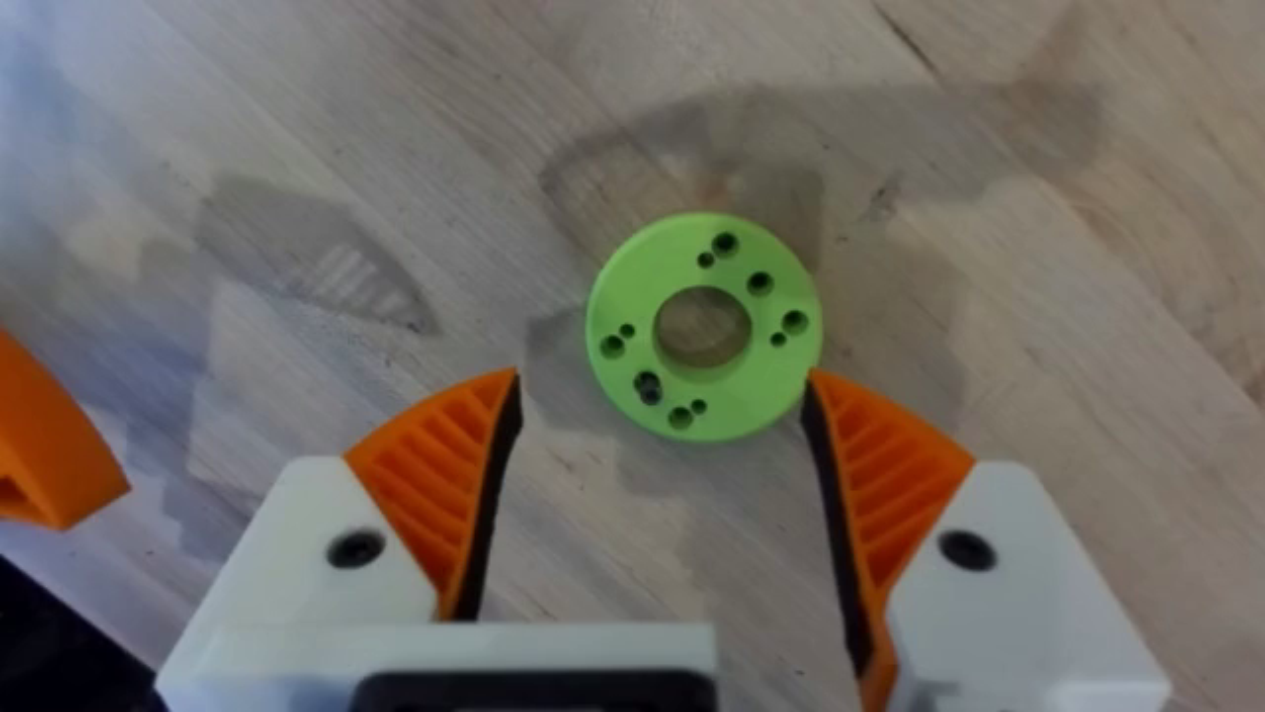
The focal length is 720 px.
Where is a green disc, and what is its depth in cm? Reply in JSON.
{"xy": [696, 404], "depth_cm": 29.0}
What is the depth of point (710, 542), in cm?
31.8
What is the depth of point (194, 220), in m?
0.301
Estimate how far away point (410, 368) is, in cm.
31.0
